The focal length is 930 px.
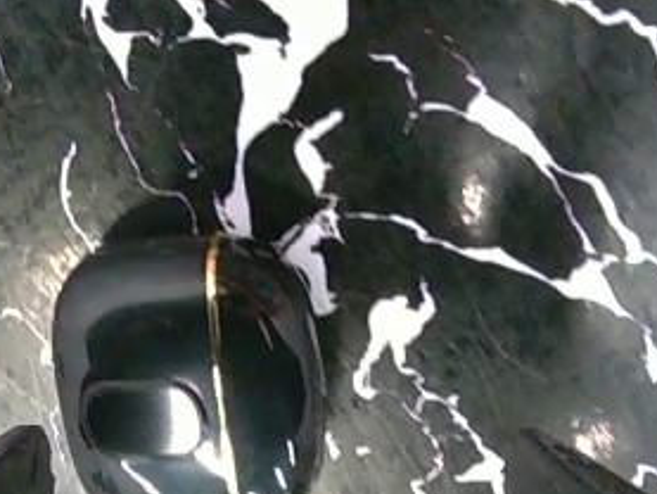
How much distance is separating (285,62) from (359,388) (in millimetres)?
60

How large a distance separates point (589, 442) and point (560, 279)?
0.108 ft

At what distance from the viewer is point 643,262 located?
163 mm

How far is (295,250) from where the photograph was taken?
0.164 m

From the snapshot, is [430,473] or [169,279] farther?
[430,473]

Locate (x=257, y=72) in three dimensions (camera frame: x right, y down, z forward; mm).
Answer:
(-12, -28, 156)

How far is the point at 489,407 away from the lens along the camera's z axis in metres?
0.171

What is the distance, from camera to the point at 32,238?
165 mm

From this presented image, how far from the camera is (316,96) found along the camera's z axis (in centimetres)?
15.6

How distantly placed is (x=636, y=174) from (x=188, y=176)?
7.5cm

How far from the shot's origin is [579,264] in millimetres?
163

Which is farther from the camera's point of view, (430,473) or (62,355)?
(430,473)

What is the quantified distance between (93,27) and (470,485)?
0.107 metres

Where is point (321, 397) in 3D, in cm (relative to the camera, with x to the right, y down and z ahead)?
(-0.1, 2.6, 16.1)

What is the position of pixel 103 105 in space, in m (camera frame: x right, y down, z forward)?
(-0.038, -0.024, 0.158)

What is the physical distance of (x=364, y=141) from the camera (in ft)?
0.519

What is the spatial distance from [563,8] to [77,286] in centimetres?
9.0

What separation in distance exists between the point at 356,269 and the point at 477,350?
0.027 m

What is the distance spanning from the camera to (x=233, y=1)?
0.153m

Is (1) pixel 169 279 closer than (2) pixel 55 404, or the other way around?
(1) pixel 169 279

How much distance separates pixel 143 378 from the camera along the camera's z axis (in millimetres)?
146
